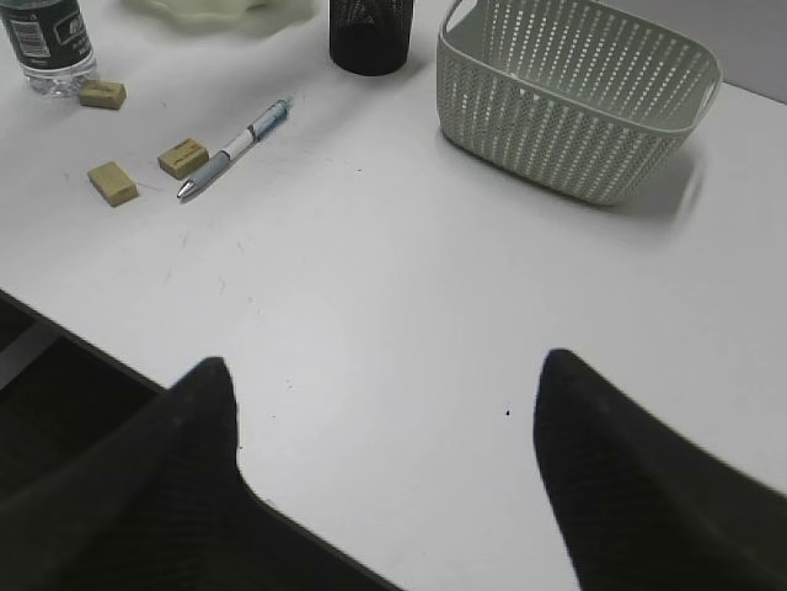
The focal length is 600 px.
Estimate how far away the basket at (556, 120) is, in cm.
42.7
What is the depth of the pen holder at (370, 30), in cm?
56.9
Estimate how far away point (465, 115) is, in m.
0.48
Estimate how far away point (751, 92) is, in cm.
61.7
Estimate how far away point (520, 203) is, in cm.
48.3
